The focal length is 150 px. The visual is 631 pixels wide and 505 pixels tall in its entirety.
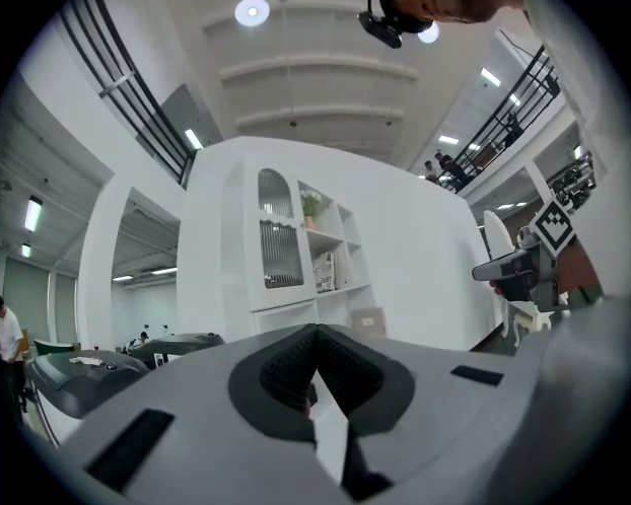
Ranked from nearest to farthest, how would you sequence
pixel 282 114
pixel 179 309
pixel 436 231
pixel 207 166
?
pixel 179 309
pixel 436 231
pixel 207 166
pixel 282 114

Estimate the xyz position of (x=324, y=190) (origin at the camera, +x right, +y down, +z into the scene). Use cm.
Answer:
(9.4, -68.2, 159.5)

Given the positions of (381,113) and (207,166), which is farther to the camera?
(381,113)

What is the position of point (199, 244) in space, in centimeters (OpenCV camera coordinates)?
(-126.7, -7.7, 143.8)

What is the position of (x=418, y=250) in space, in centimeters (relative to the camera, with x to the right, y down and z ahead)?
(105.5, -1.1, 140.5)

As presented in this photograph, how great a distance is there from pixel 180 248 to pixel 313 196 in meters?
1.69

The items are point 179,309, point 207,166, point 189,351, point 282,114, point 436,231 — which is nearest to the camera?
point 189,351

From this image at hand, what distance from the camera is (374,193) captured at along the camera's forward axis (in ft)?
5.26

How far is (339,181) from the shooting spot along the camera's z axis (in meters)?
1.64

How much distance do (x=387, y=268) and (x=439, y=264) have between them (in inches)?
26.24

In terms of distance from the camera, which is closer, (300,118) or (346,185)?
(346,185)

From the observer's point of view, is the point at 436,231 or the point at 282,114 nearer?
the point at 436,231

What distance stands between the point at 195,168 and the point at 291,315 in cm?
253.8

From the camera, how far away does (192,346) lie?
0.76 meters

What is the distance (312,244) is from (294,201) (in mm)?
335

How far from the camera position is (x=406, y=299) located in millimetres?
1263

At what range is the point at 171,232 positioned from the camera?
1811 millimetres

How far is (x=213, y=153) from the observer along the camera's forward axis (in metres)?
1.85

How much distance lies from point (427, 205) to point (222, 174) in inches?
104.15

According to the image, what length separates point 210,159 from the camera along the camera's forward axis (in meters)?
1.81

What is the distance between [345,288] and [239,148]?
7.752 feet

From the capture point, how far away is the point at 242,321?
1.419 ft

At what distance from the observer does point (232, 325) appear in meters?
0.49
